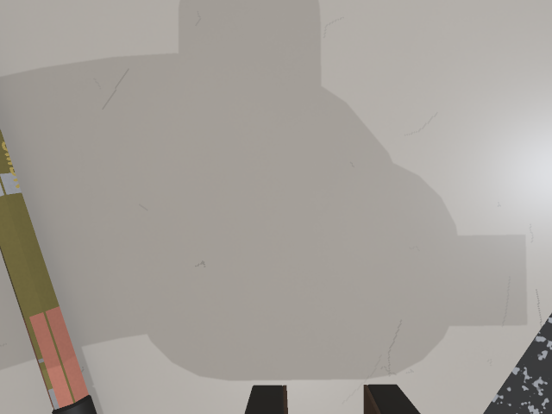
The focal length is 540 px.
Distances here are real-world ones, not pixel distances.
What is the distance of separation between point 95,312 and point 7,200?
4.0 centimetres

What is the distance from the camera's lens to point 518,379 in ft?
0.522

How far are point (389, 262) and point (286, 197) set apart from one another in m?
0.036

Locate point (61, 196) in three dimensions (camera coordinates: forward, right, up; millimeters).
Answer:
(158, -63, 3)

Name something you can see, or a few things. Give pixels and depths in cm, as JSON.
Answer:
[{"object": "pencil", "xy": [8, 212], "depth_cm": 14.7}]

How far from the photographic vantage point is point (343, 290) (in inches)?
6.22

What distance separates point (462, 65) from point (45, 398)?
0.157m

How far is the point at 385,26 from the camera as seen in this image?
0.159 m

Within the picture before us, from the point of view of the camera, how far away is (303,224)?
6.23 inches

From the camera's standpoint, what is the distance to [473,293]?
158 mm

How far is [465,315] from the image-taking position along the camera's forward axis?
15.8cm

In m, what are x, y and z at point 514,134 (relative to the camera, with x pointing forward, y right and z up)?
(0.159, 0.070, 0.021)

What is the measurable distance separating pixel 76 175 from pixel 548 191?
5.46 inches

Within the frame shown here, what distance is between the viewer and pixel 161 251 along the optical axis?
15.8cm

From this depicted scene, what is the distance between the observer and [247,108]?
159 mm
